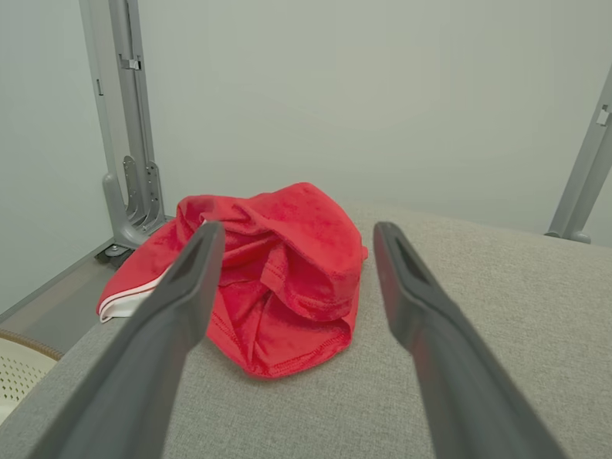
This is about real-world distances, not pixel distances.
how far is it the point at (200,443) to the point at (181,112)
~807 millimeters
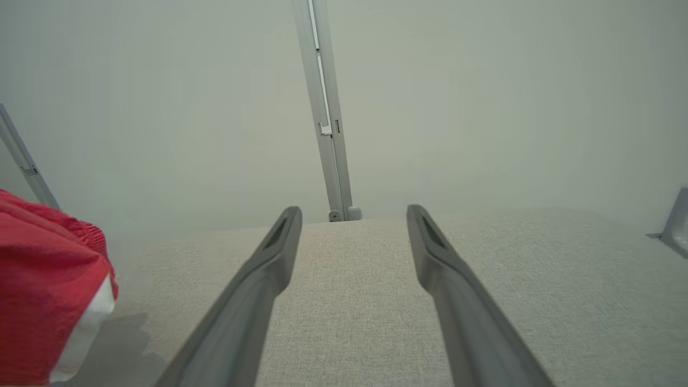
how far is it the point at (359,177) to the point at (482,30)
~457 millimeters
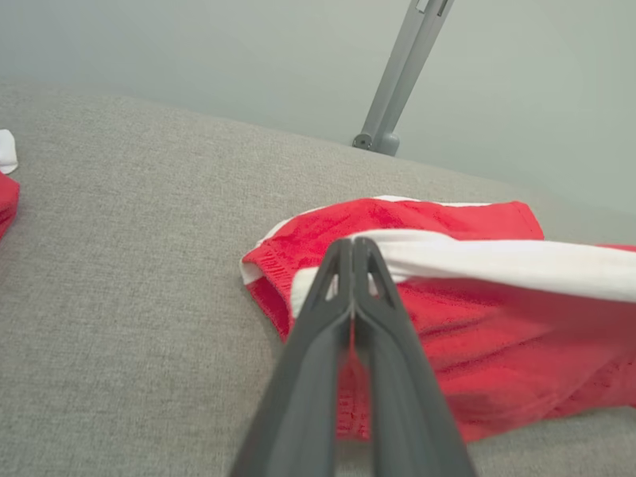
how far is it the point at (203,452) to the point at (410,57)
~663 millimeters
